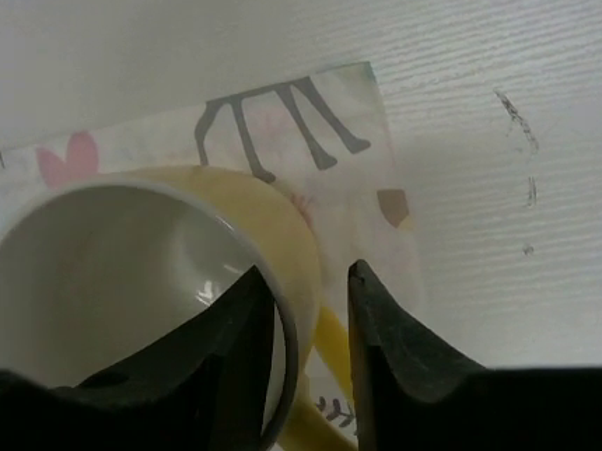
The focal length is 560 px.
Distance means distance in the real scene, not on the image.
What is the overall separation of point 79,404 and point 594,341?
215 millimetres

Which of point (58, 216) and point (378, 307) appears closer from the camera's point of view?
point (378, 307)

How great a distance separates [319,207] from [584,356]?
0.390 feet

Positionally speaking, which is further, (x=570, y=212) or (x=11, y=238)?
(x=570, y=212)

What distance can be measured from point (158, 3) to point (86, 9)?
3.1 cm

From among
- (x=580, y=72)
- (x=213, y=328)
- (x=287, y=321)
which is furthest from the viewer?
(x=580, y=72)

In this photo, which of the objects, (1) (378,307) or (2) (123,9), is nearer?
(1) (378,307)

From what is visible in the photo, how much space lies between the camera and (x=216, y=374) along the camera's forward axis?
7.9 centimetres

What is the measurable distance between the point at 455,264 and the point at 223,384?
0.150 meters

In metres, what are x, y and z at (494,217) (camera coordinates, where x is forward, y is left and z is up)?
(0.209, -0.075, 0.003)

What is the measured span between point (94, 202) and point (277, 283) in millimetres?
66

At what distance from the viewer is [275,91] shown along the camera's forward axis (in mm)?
215

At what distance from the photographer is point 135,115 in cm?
22.6

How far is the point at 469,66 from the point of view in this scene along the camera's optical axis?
202mm

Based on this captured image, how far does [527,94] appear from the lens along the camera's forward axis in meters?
0.201

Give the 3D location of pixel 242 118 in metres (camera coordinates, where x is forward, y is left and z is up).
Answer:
(0.219, 0.023, 0.042)

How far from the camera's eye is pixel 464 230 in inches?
8.35

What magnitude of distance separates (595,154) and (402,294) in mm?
90

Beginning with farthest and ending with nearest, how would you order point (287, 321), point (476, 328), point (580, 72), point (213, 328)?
point (476, 328) → point (580, 72) → point (287, 321) → point (213, 328)

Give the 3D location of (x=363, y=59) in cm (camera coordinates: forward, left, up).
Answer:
(20.8, -2.4, 6.3)

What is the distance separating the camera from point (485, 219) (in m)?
0.210

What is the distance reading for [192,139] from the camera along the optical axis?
0.223 metres

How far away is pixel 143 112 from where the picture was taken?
8.88 inches
